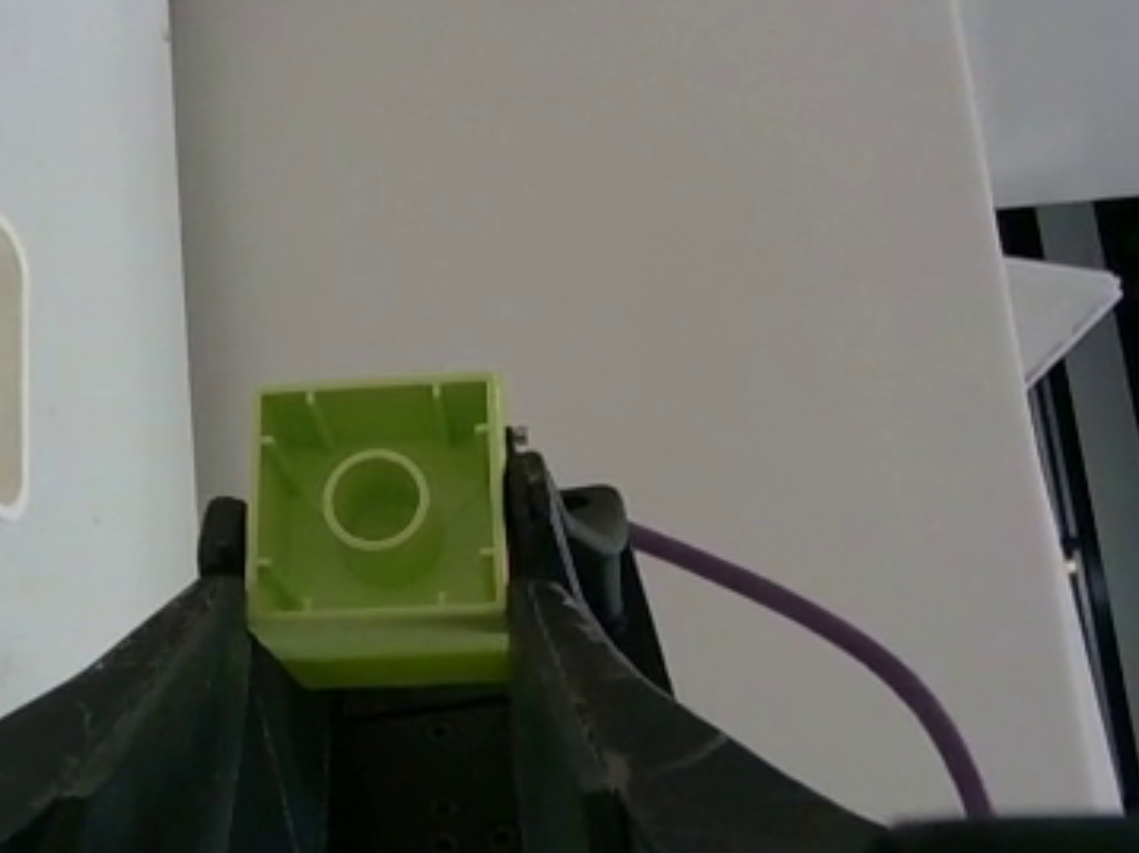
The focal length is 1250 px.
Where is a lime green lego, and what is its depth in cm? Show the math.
Position in the image: (377, 577)
Edges: (252, 531), (504, 531)
Size in the image = 504 - 252 = 252 px
Real size ≈ 3.1 cm
Depth = focal length * real size / size in the image = 1250 * 3.1 / 252 = 15.4 cm
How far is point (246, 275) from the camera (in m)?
0.858
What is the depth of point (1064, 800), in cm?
75.6
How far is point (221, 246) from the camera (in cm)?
86.3
